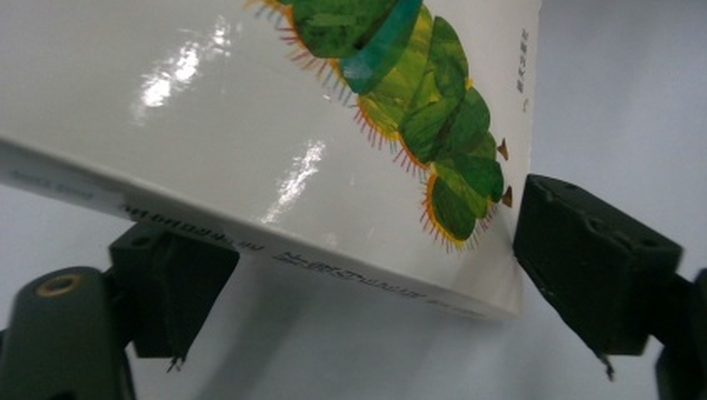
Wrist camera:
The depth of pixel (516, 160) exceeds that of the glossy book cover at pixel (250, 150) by 46mm.
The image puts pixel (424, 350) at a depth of 107mm.
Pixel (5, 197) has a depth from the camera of 116mm.
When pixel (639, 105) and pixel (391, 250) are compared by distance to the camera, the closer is pixel (391, 250).
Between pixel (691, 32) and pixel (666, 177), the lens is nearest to pixel (666, 177).
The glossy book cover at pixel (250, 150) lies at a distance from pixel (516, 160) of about 78mm.
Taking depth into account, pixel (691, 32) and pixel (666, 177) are 100mm apart.
